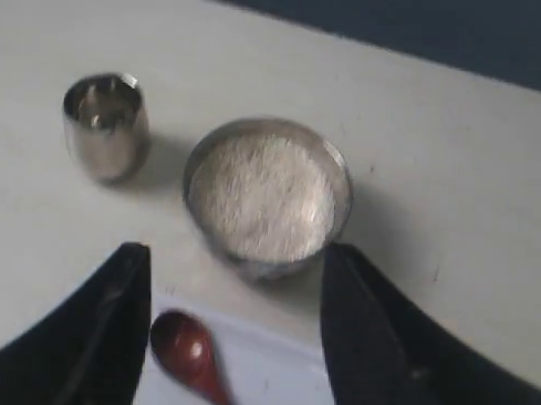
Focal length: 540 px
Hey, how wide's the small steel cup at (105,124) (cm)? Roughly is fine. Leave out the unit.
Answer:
7
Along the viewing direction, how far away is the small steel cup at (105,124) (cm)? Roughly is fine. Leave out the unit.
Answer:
49
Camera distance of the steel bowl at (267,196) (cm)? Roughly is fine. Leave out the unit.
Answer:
47
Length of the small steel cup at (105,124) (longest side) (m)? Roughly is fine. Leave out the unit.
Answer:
0.10
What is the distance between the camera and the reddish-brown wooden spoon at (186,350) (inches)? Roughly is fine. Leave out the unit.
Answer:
16
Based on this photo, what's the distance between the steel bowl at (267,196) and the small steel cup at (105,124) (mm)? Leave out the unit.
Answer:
158
